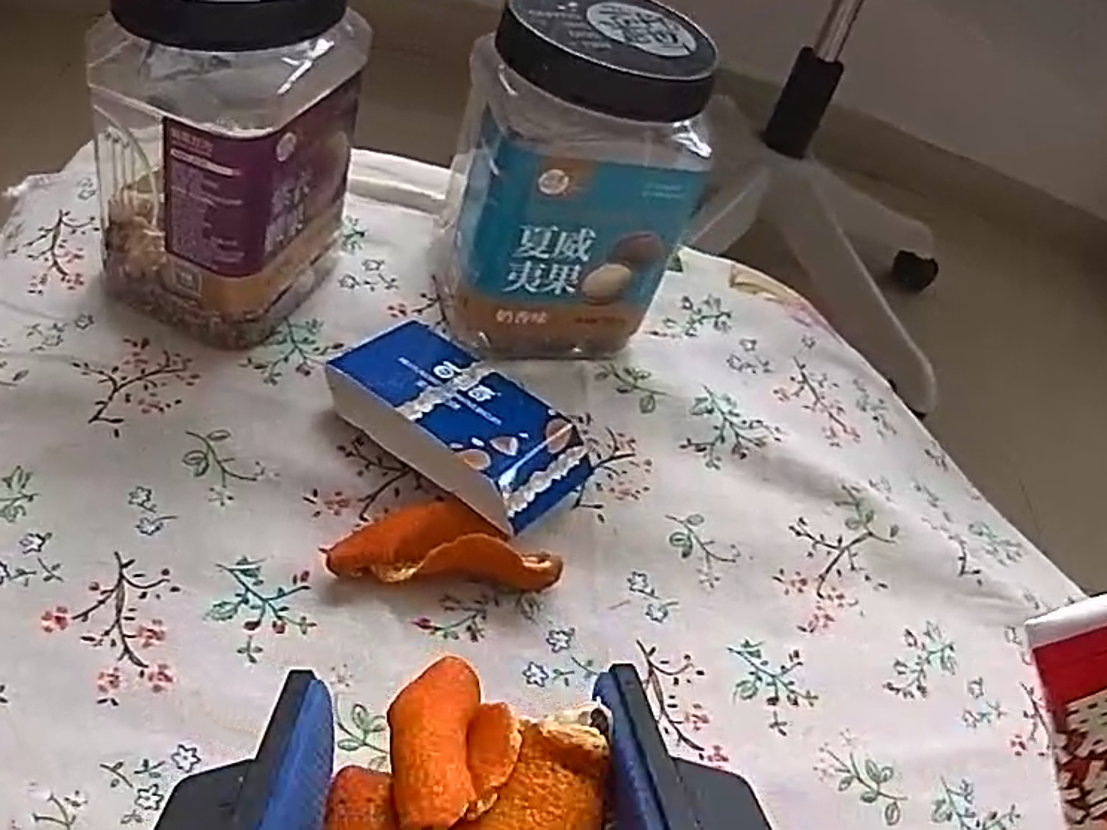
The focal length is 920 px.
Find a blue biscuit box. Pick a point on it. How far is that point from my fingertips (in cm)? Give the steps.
Where the fingertips would meet: at (460, 712), depth ~ 13.1 cm
Blue biscuit box: at (451, 418), depth ~ 36.0 cm
Forward = object depth - fingertip depth = 36.0 - 13.1 = 22.9 cm
Right of the fingertips ~ -0.4 cm
Down from the fingertips ~ -5.6 cm
Straight-line distance = sqrt(forward**2 + right**2 + down**2) = sqrt(22.9**2 + (-0.4)**2 + (-5.6)**2) = 23.6 cm
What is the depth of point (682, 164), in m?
0.35
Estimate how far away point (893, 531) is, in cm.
40.4
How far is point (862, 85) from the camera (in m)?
1.20
